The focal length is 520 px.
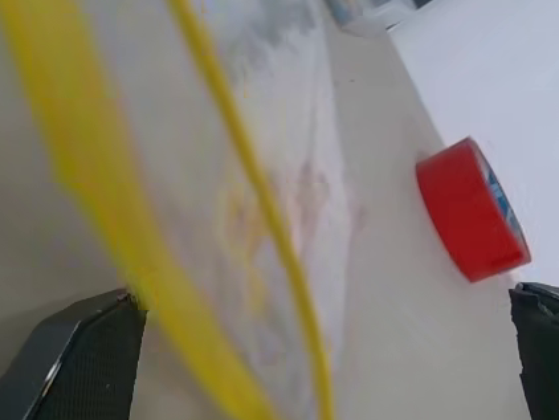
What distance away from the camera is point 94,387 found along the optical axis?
71 millimetres

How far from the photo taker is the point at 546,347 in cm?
8.2

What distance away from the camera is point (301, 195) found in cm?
21.3

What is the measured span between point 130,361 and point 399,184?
0.30 metres

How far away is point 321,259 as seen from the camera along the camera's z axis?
0.20 meters

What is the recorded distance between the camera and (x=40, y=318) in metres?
0.09

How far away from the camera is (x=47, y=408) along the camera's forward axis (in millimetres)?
59

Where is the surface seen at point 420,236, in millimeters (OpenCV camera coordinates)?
(95, 18, 350)

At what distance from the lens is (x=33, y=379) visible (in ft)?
0.20

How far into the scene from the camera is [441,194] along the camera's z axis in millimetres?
401

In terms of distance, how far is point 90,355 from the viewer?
2.79 inches

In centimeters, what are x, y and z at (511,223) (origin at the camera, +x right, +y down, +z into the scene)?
(19.0, 1.1, 42.6)

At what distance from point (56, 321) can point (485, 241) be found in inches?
14.42

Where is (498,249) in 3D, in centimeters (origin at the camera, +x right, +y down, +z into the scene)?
(16.4, 3.0, 38.9)
